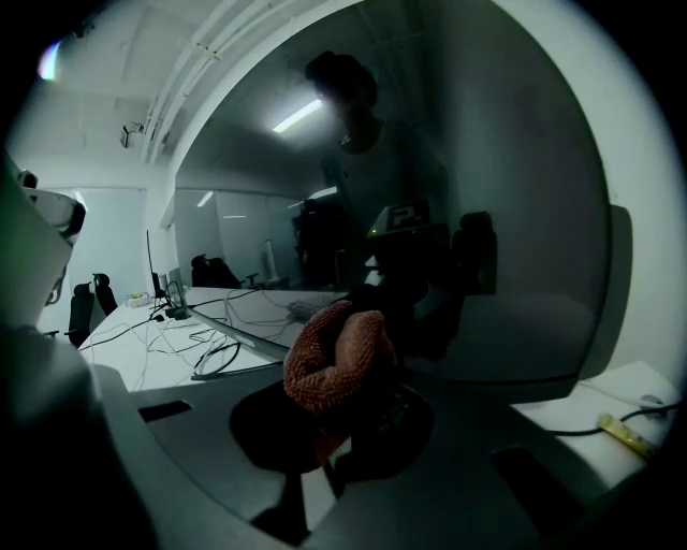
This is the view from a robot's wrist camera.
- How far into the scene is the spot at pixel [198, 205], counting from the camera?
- 123.9cm
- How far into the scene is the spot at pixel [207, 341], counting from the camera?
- 37.2cm
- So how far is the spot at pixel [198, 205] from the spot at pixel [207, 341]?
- 162.7cm
